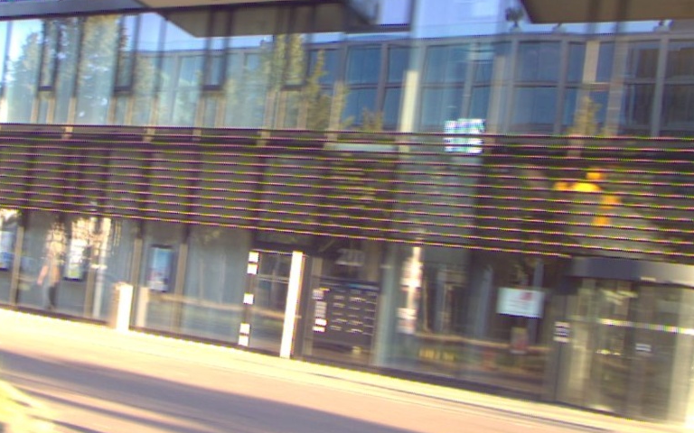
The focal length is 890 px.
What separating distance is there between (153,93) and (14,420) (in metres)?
15.9

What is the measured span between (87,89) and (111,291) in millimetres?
5352

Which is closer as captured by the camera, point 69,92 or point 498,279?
point 498,279

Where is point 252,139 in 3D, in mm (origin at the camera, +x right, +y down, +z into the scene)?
(-2189, -1720, 20713)

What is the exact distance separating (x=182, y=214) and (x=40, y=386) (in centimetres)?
1025

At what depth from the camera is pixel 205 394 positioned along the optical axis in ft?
41.5

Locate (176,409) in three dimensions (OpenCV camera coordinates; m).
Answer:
(-2.13, 2.33, 10.95)

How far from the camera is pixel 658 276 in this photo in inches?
676

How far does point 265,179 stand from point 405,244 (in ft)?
12.6

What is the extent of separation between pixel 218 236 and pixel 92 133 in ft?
15.0

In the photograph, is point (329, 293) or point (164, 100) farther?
point (164, 100)

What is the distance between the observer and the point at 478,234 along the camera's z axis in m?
19.1

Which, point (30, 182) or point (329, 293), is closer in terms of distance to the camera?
point (329, 293)

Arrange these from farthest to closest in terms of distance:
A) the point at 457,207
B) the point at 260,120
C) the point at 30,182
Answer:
the point at 30,182
the point at 260,120
the point at 457,207

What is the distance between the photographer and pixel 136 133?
22.4 meters

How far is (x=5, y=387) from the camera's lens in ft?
32.7

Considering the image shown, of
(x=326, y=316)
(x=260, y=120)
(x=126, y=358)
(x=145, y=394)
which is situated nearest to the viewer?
(x=145, y=394)

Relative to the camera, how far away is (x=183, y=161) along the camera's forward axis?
2234 centimetres

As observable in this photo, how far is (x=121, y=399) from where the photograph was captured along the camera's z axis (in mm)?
11176

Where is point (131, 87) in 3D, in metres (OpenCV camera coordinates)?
(-5.54, -3.25, 22.73)

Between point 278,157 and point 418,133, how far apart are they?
10.9ft

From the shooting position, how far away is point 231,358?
18.9 meters

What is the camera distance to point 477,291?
754 inches
